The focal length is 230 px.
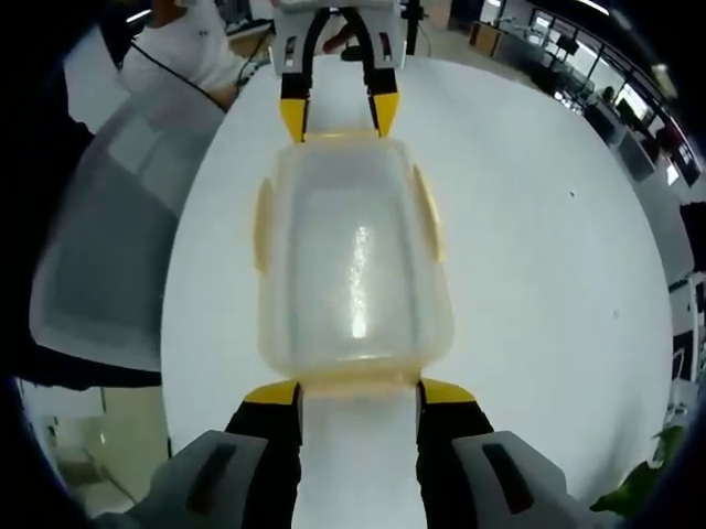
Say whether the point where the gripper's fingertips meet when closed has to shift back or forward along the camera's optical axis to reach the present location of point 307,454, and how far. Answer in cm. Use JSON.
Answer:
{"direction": "forward", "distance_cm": 2.8}

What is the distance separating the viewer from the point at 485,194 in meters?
0.242

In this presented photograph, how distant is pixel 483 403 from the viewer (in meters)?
0.167

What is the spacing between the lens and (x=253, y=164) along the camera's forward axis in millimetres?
259

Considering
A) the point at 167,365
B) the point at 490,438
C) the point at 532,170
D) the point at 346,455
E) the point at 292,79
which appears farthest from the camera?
the point at 532,170

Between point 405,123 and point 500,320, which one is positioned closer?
point 500,320

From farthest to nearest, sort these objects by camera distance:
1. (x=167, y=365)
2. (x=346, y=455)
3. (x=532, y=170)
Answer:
(x=532, y=170) > (x=167, y=365) > (x=346, y=455)

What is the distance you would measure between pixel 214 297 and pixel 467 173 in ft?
1.057

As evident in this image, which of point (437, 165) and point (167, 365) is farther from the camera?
point (437, 165)

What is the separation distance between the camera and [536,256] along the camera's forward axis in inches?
8.48

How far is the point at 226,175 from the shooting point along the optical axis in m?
0.255

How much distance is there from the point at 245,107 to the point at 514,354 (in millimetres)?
546

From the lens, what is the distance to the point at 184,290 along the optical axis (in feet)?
0.671

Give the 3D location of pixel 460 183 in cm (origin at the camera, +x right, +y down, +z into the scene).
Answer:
(12.4, -10.5, 24.6)

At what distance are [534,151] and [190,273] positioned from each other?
549 millimetres

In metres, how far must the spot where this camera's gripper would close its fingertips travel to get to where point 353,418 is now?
0.080

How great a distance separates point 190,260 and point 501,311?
335 millimetres

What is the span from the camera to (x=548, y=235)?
8.87 inches

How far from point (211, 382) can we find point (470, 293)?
26.4 cm

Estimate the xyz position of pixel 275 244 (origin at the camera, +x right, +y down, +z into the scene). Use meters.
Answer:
(-0.067, -0.022, 0.184)

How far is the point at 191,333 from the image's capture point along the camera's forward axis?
0.623 ft

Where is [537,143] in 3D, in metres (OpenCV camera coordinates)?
(0.345, -0.244, 0.295)

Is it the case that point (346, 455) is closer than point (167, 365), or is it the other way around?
point (346, 455)

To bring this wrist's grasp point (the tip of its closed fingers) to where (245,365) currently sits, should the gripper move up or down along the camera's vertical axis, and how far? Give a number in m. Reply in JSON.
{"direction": "down", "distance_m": 0.030}

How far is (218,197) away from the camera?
24.3 cm

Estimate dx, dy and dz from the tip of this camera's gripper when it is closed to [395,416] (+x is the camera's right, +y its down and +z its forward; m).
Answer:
(0.021, 0.067, 0.040)

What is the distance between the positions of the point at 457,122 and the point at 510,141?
3.95 inches
